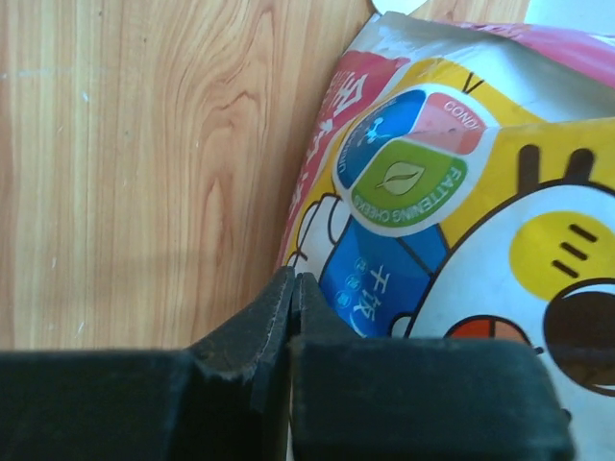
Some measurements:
- sensor-to-point at <521, 44> distance: 14 cm
- the point at <116, 303> observed depth: 18 cm
- the point at <349, 302> depth (from camera): 14 cm
- the point at <547, 304> vs the point at <19, 322> nearer: The point at <547, 304>
- the point at <125, 44> camera distance: 15 cm
- line length the point at <116, 303> to the point at <547, 304>: 17 cm
- the point at <397, 176> distance from lens: 14 cm
